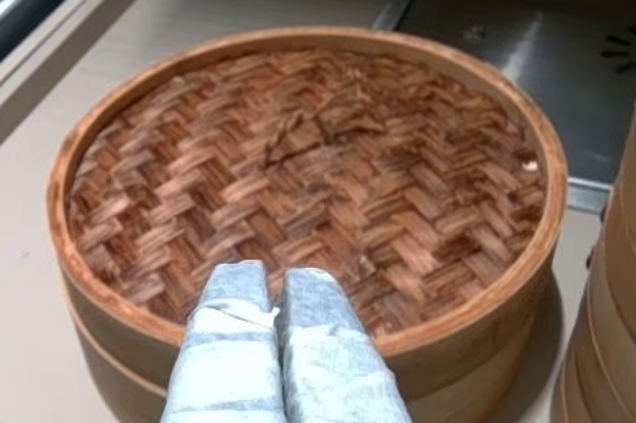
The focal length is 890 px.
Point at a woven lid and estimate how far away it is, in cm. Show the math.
Location: (293, 151)
Edge pixels: (67, 167), (550, 196)
Apparent size = √((550 − 67)² + (196 − 167)²) = 484 px
Real size ≈ 26.6 cm
Distance from the camera = focal length × real size ÷ apparent size = 890 × 26.6 ÷ 484 = 48.9 cm
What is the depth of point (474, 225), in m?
0.435
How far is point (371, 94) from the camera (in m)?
0.512
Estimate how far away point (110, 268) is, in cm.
45.4
